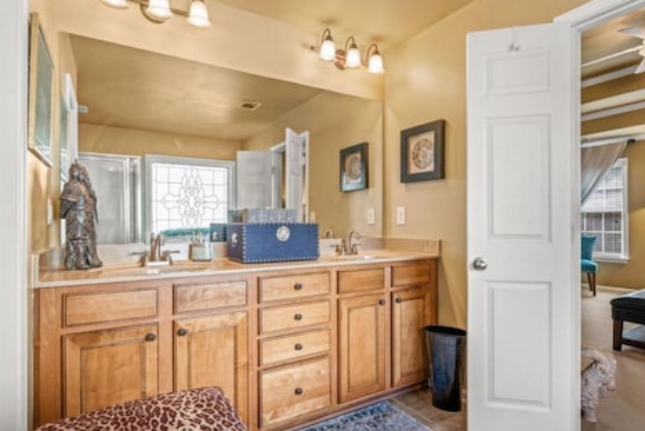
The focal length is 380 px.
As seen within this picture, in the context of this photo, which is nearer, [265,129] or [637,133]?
[265,129]

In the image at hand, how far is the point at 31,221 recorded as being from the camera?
1.41 m

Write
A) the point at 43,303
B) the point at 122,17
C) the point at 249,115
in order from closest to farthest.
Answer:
the point at 43,303, the point at 122,17, the point at 249,115

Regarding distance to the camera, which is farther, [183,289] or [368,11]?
[368,11]

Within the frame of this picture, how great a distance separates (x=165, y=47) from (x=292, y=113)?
2.70 feet

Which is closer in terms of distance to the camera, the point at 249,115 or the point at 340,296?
the point at 340,296

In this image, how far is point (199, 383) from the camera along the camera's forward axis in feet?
5.58

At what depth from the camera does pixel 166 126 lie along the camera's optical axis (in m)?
2.26

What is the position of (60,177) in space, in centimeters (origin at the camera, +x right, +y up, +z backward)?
(-128, 18, -197)

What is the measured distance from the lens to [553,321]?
5.61ft

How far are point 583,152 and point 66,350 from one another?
22.8 ft

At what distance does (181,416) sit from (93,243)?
3.41 feet

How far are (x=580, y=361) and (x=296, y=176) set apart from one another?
196cm

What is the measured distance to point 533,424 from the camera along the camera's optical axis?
5.63 feet

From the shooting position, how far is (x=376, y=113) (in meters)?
2.96

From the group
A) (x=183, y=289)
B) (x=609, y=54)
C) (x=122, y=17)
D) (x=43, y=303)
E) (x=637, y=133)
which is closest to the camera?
(x=43, y=303)

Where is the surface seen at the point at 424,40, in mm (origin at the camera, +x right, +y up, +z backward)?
(711, 1193, -2652)

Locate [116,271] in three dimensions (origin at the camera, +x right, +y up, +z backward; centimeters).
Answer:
(-89, -25, -171)

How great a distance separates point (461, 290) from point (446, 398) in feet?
2.12

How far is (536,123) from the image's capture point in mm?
1771

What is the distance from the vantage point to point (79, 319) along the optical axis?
149 cm

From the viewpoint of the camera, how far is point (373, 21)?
2566 mm

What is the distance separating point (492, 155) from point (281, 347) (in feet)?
4.65
